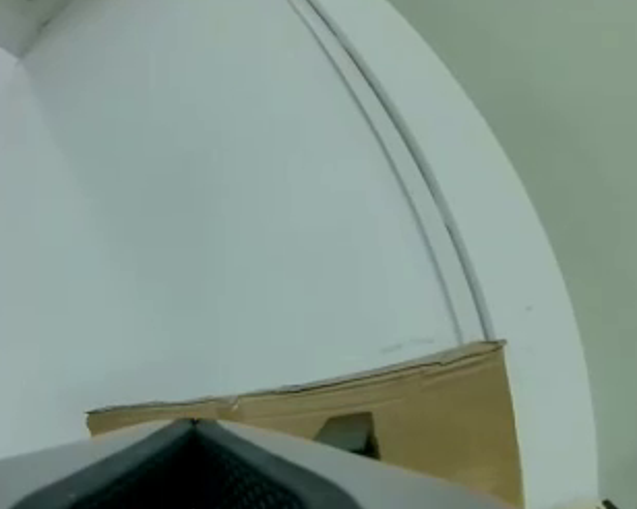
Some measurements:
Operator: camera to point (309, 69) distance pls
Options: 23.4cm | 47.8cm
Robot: 47.8cm
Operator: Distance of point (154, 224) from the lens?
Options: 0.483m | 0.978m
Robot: 0.483m
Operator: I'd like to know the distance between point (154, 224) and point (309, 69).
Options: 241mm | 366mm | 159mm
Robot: 366mm
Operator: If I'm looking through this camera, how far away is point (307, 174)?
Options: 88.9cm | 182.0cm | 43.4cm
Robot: 43.4cm
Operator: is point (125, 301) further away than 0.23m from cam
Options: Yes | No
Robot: Yes
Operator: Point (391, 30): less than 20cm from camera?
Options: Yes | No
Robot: No
